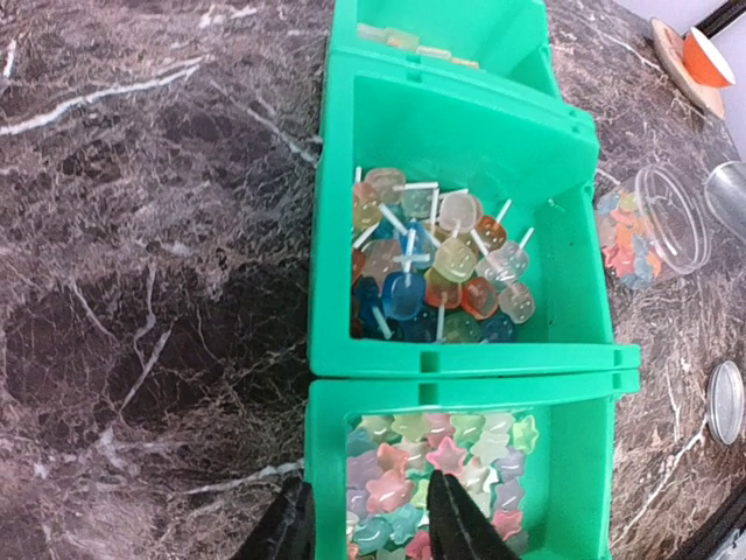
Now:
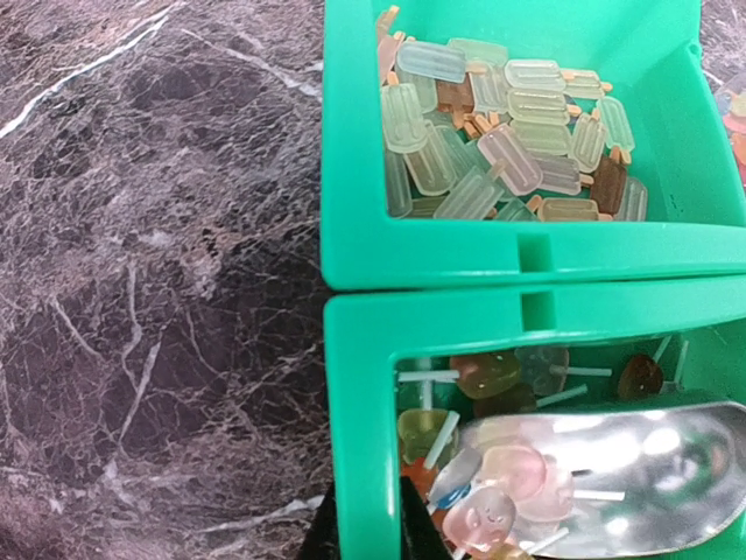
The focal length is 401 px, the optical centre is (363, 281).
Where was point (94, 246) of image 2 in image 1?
[119, 245]
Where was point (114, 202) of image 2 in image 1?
[142, 212]
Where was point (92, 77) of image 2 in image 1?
[128, 100]
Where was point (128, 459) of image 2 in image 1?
[126, 426]
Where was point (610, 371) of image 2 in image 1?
hidden
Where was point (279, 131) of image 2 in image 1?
[282, 184]
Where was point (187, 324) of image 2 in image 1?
[196, 319]
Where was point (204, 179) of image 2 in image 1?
[221, 209]
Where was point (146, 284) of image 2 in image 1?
[164, 282]
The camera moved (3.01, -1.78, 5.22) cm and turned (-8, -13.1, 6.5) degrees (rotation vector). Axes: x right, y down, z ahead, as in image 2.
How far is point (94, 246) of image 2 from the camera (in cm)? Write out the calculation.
Same point in image 1: (119, 245)
Lens distortion: too large to triangulate
Estimated depth ~ 14.1 cm
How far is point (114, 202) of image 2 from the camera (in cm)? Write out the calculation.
Same point in image 1: (142, 212)
Lens distortion: too large to triangulate
Estimated depth ~ 14.4 cm
